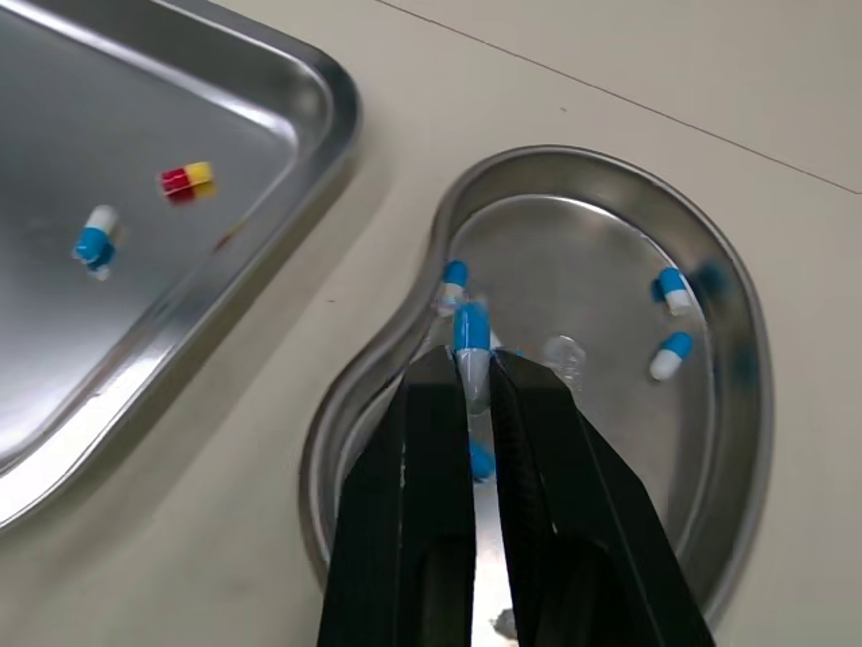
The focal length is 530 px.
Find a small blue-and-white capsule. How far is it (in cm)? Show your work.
Location: (678, 344)
Edge pixels: (653, 378), (686, 334)
Size in pixels = √((686 − 653)² + (378 − 334)²) = 55 px
True size ≈ 2.0 cm
Depth = focal length × true size / size in pixels = 530 × 2.0 / 55 = 19.3 cm
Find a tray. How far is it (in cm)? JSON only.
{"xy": [124, 93], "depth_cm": 22.0}
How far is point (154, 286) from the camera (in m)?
0.177
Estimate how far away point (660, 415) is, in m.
0.174
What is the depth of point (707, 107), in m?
0.262
